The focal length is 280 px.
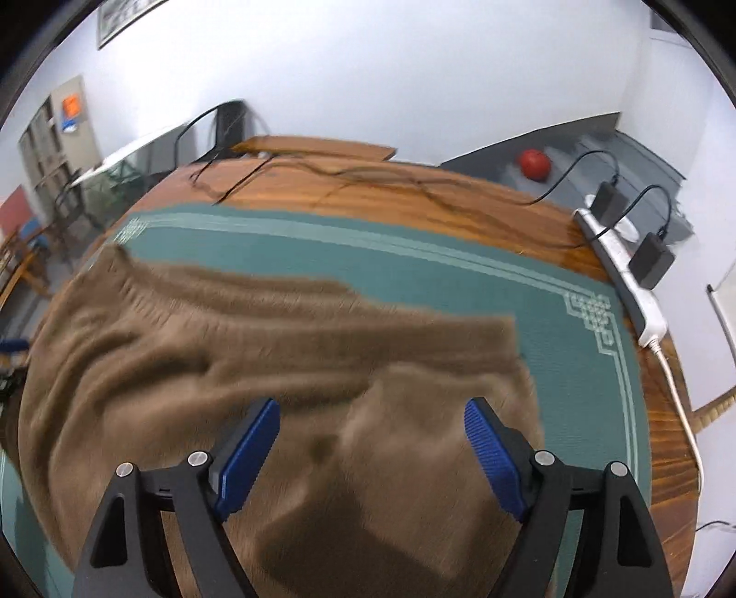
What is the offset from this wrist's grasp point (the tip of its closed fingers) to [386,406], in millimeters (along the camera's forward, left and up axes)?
(29, -7, -10)

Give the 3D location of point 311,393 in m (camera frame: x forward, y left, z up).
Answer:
(0.160, 0.035, -0.040)

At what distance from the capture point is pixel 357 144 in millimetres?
1264

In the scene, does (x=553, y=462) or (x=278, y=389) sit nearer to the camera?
(x=553, y=462)

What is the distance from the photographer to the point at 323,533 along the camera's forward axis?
11.4cm

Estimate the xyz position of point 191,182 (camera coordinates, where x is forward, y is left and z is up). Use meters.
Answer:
(0.412, 0.346, 0.273)

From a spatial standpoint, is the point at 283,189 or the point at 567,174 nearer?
the point at 283,189

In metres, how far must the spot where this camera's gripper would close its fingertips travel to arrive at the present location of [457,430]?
0.054

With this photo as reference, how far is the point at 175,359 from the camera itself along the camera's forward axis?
153 mm

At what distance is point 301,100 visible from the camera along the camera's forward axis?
1.276 m

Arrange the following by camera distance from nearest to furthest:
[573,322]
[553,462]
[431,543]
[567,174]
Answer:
[553,462] < [431,543] < [573,322] < [567,174]

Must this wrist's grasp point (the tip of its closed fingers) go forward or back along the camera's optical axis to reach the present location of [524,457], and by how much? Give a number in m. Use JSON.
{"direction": "back", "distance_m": 0.060}

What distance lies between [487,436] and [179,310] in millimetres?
234

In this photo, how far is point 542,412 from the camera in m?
0.185

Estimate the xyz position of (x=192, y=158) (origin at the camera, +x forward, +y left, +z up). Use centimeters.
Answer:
(158.4, 139.1, 128.2)

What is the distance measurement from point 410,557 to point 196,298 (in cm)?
24.6

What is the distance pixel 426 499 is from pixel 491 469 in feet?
0.203

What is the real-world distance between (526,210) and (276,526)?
18.66 inches

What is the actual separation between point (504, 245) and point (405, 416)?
0.257 m

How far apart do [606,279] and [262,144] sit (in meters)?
1.729

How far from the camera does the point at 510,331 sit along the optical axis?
0.560 feet

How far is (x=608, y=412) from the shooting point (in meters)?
0.181

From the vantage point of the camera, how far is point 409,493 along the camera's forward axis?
4.95 inches

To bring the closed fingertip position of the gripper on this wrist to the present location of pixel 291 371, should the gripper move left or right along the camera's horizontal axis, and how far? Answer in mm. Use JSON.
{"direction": "left", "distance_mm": 50}

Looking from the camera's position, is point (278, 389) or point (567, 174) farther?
point (567, 174)

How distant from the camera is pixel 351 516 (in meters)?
0.121

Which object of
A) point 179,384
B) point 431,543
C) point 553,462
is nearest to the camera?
point 553,462
